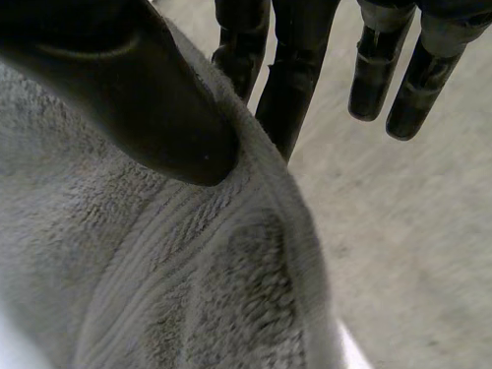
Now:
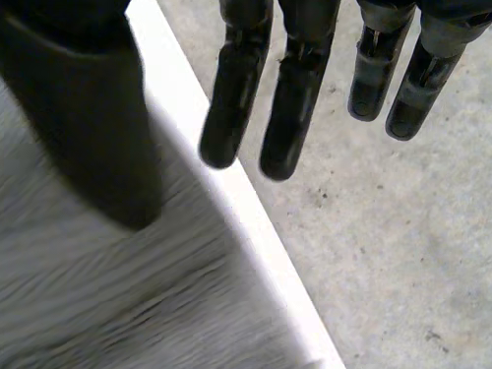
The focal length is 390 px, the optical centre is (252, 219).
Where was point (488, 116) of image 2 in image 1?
[448, 182]
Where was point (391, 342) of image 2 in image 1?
[404, 350]
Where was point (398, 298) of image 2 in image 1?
[405, 318]
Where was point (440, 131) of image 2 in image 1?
[417, 196]
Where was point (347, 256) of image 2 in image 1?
[364, 290]
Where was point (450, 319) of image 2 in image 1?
[442, 330]
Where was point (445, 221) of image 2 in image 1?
[429, 260]
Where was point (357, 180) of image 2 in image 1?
[365, 236]
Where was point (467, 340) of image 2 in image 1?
[457, 344]
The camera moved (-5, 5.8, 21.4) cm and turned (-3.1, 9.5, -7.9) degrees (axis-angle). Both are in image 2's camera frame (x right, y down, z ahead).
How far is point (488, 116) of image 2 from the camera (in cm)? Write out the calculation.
Same point in image 1: (448, 182)
Lens distortion: small
With the camera's turn undone = (448, 182) rotated by (3.1, -9.5, 7.9) degrees = (378, 185)
Parallax in x = 378 - 488 = -110 px
Pixels from centre = 378 - 252 = 126 px
Depth = (focal length * move right - pixels from centre * move ahead) / parallax = (390 * (-5) - 126 * 21.4) / (-110) = (-1950 - 2696.4) / (-110) = -4646.4 / (-110) = 42.2 cm
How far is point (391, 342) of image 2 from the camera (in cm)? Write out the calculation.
Same point in image 1: (404, 350)
Lens distortion: small
With the camera's turn undone = (404, 350) rotated by (3.1, -9.5, 7.9) degrees = (315, 336)
Parallax in x = 315 - 391 = -76 px
Pixels from centre = 315 - 252 = 63 px
Depth = (focal length * move right - pixels from centre * move ahead) / parallax = (390 * (-5) - 63 * 21.4) / (-76) = (-1950 - 1348.2) / (-76) = -3298.2 / (-76) = 43.4 cm
